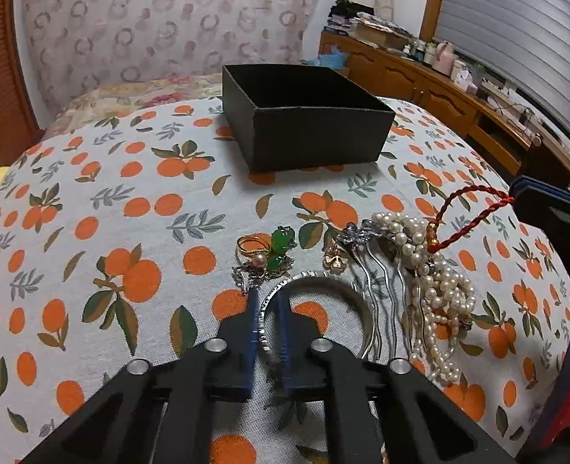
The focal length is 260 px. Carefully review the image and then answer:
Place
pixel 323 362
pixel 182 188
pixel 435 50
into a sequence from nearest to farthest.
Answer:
pixel 323 362, pixel 182 188, pixel 435 50

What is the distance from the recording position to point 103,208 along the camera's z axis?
6.02 inches

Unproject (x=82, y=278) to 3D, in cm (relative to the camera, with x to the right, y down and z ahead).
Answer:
(-12.3, 2.9, 11.7)

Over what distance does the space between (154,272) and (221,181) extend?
86mm

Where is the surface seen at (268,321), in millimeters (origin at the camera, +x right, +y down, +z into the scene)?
(-8, 45, 124)

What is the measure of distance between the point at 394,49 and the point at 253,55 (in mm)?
1108

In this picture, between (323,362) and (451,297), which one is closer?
(323,362)

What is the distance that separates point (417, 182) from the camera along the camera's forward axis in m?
0.226

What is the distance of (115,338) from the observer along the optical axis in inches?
4.01

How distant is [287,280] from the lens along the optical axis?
137 mm

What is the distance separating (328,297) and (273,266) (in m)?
0.036

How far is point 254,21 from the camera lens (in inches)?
57.67

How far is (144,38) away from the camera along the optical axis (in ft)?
4.003

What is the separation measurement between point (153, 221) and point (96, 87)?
6.769 feet

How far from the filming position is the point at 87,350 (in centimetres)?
9.3

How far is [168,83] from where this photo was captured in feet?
3.360

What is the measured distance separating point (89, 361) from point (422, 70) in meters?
1.708

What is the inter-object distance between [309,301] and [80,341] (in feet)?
0.431

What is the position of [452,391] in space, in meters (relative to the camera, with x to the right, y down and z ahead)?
(0.103, 0.094, 0.105)

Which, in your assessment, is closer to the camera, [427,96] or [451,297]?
[451,297]

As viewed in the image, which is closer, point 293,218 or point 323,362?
point 323,362

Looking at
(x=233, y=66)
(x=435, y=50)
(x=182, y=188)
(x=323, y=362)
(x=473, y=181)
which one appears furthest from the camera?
(x=435, y=50)

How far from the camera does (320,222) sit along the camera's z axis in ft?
0.564
